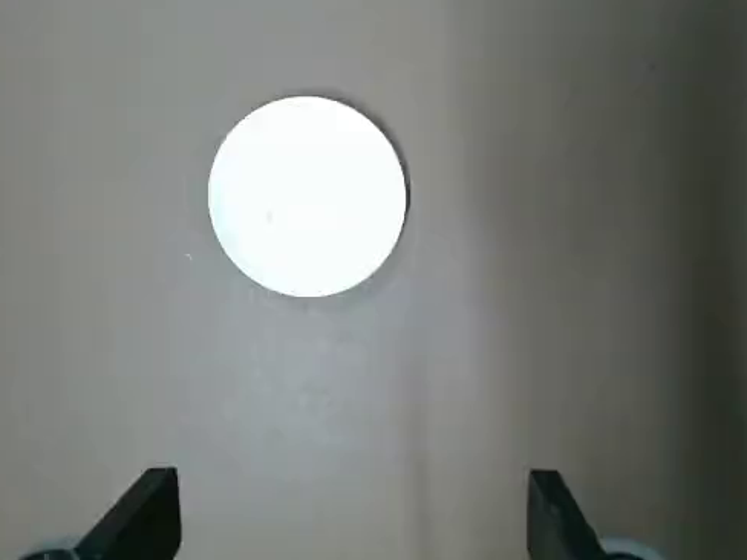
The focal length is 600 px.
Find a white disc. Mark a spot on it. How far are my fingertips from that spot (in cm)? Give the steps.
Where the fingertips would meet: pixel (356, 479), depth ~ 15.6 cm
White disc: pixel (305, 178), depth ~ 56.7 cm
Ahead = object depth - fingertip depth = 56.7 - 15.6 = 41.1 cm
Right of the fingertips ~ -7.1 cm
Down from the fingertips ~ -15.4 cm
Distance = sqrt(ahead**2 + right**2 + down**2) = sqrt(41.1**2 + (-7.1)**2 + (-15.4)**2) = 44.5 cm
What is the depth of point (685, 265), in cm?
56.9
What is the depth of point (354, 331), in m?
0.591
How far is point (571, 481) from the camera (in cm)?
60.4
